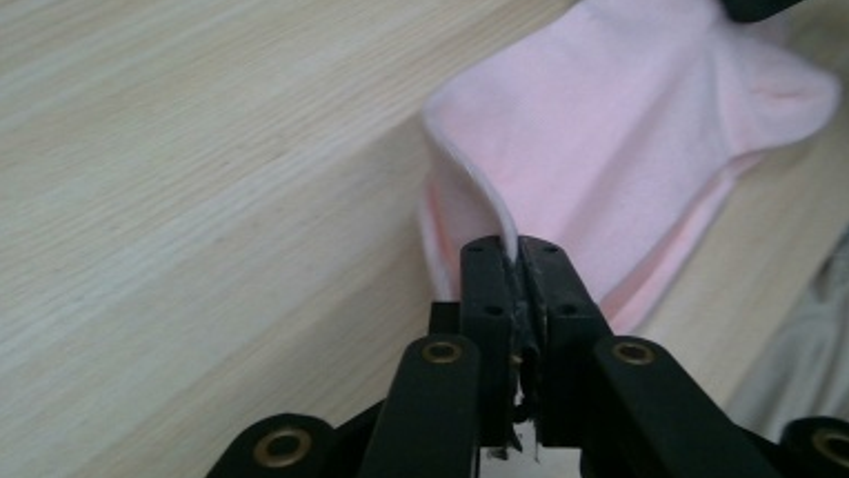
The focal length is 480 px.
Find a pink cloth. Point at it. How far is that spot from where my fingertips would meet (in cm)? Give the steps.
Where the fingertips would meet: at (508, 285), depth: about 11.4 cm
Pink cloth: at (598, 132), depth: about 16.1 cm
Ahead = object depth - fingertip depth = 16.1 - 11.4 = 4.7 cm
Right of the fingertips: about 3.4 cm
Down from the fingertips: about -4.8 cm
Straight-line distance = sqrt(ahead^2 + right^2 + down^2) = sqrt(4.7^2 + 3.4^2 + (-4.8)^2) = 7.5 cm
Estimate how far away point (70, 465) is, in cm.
10.7
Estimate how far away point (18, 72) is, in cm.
13.1
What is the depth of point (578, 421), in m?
0.08
